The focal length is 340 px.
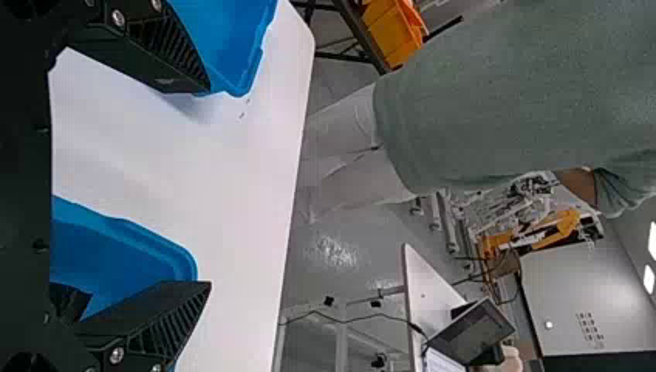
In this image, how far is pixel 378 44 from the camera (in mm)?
1449

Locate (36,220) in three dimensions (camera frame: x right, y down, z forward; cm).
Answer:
(-7.1, 0.9, 7.9)

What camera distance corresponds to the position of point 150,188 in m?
0.364

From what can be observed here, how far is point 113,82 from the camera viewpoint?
364 millimetres

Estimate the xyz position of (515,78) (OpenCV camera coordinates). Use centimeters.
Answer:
(40.0, -23.3, 73.1)

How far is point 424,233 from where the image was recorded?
145.57 inches

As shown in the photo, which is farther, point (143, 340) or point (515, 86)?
point (515, 86)

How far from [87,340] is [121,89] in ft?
1.142

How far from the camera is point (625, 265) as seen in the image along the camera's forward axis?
23.073ft

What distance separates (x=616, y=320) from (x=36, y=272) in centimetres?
939.3

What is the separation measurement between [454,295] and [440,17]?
4.102m

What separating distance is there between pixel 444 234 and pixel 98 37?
14.880 feet

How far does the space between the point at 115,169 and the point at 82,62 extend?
0.117 meters

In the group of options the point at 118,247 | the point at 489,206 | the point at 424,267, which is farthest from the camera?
the point at 489,206

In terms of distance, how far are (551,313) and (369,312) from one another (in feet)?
24.075

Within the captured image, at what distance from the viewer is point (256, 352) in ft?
1.345

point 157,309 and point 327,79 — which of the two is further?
point 327,79

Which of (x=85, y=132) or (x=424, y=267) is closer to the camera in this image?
(x=85, y=132)

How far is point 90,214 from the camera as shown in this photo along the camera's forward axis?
0.241 metres

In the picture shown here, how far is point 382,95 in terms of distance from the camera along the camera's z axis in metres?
0.892

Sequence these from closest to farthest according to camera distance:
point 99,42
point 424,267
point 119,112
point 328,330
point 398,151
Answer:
point 99,42, point 119,112, point 398,151, point 424,267, point 328,330

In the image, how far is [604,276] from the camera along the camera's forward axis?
7.166m

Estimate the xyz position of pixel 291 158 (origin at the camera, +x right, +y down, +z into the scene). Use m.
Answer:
(-0.075, -0.046, 0.606)
